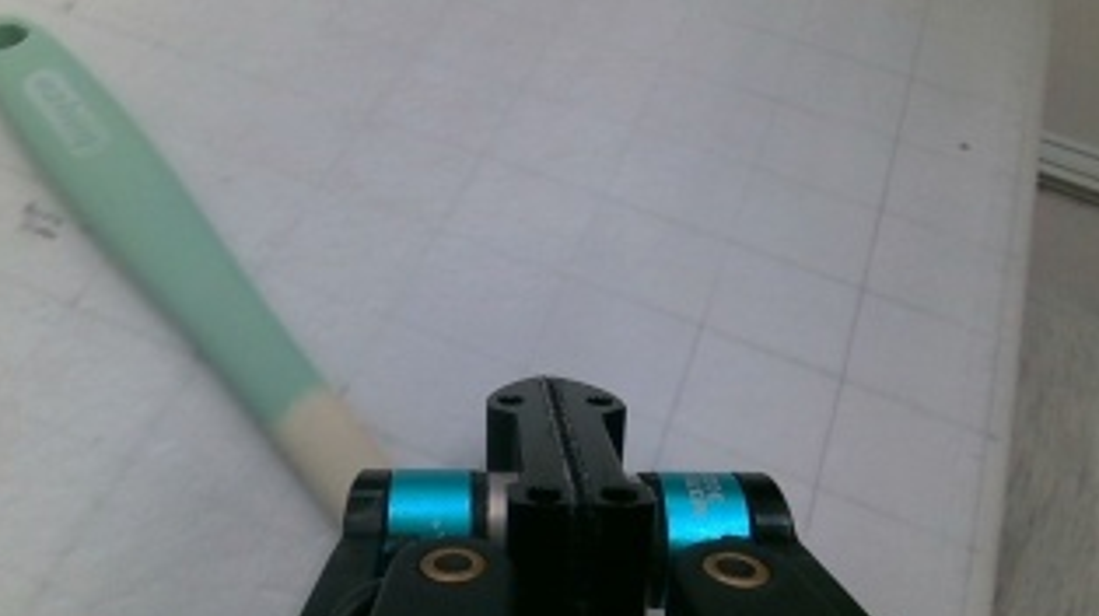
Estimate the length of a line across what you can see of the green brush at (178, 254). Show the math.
Real size: about 1.5 cm
Edge pixels: (141, 285), (212, 228)
Size in pixels = sqrt((212 - 141)^2 + (285 - 228)^2) = 91 px
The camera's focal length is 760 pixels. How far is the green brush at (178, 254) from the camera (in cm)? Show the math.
Depth = focal length * real size / size in pixels = 760 * 1.5 / 91 = 12.5 cm
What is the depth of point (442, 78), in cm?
15.2
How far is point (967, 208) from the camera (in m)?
0.14
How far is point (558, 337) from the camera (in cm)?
12.6
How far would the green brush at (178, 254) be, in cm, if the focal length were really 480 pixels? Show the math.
Depth = focal length * real size / size in pixels = 480 * 1.5 / 91 = 7.9 cm
